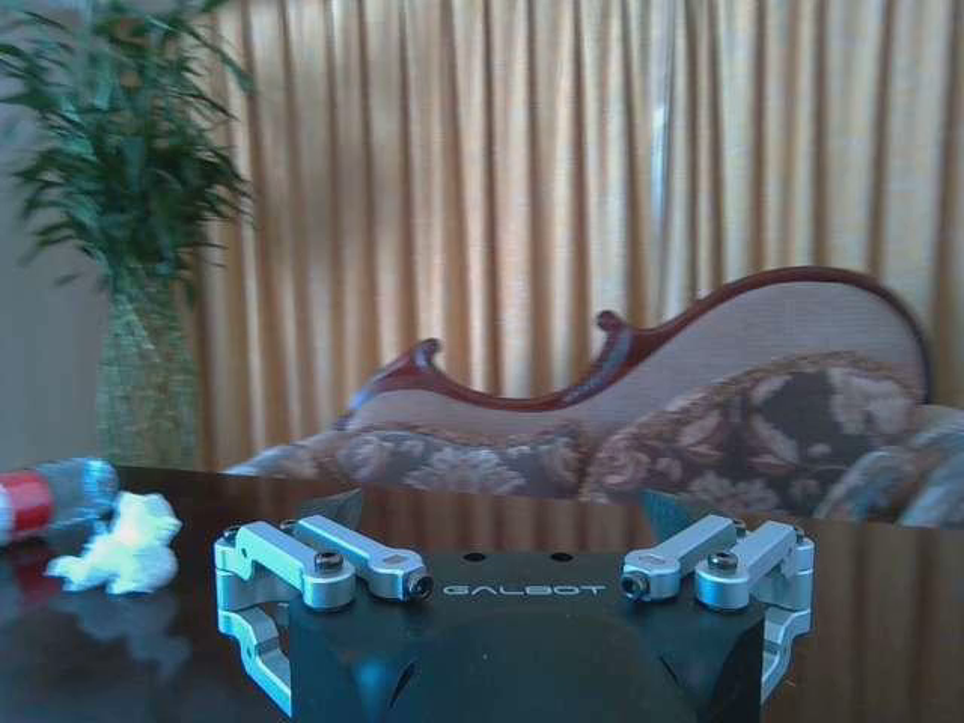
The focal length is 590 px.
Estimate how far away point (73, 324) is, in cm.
263.7
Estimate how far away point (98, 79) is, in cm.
193.2
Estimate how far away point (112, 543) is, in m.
0.420
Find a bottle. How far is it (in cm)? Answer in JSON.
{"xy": [54, 493], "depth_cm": 52.4}
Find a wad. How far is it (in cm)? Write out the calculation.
Location: (121, 547)
Edge pixels: (93, 588), (172, 509)
Size in pixels = sqrt((172 - 93)^2 + (588 - 509)^2) = 112 px
Physical size ≈ 8.0 cm
Distance = focal length * physical size / size in pixels = 590 * 8.0 / 112 = 42.1 cm
